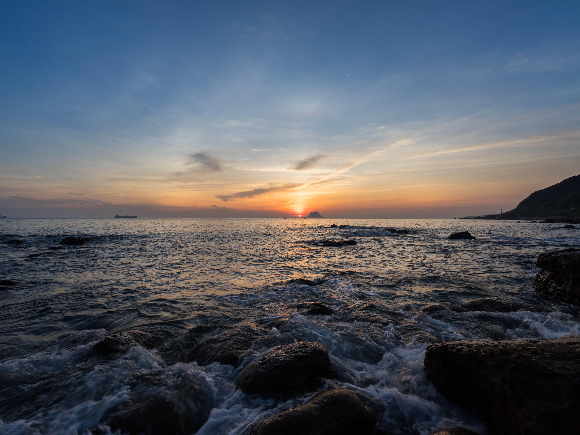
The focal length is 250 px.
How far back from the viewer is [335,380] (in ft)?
16.9

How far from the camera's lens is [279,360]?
5189 millimetres

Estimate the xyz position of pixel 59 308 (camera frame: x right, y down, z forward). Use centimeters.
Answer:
(-872, 347, 978)

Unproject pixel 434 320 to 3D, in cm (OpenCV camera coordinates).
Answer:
(478, 342, 802)

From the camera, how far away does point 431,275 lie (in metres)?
14.0

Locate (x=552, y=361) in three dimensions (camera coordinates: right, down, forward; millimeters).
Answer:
(3994, 2190, 3604)

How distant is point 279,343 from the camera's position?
6.86m

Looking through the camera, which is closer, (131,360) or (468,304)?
(131,360)

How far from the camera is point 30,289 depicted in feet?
40.5

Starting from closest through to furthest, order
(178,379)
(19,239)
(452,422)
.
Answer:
(452,422), (178,379), (19,239)

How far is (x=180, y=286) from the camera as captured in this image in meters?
12.9

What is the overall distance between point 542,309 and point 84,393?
13.6 m

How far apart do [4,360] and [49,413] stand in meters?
3.14

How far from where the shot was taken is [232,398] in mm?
4812

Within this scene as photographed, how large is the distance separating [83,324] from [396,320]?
33.9ft

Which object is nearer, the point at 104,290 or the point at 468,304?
the point at 468,304

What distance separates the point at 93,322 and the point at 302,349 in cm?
753

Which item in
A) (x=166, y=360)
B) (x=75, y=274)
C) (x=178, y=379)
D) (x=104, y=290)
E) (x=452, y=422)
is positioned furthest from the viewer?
(x=75, y=274)

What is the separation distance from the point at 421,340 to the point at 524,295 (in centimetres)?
727

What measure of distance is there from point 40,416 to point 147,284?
9.31 meters

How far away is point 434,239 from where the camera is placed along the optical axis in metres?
37.5

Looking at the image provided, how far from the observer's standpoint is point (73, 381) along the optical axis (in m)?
5.39

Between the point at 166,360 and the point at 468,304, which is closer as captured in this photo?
the point at 166,360
